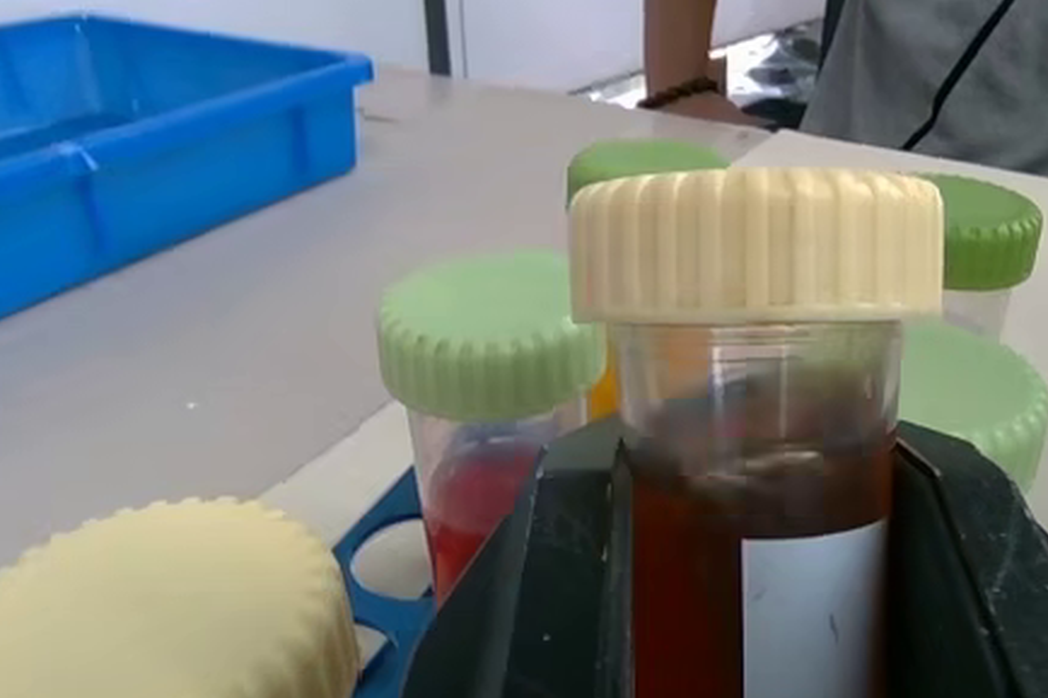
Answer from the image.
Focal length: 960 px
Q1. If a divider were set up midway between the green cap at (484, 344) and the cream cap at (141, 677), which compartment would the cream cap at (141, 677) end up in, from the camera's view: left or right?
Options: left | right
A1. left

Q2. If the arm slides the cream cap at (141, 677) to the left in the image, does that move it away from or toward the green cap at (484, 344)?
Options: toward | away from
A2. away from

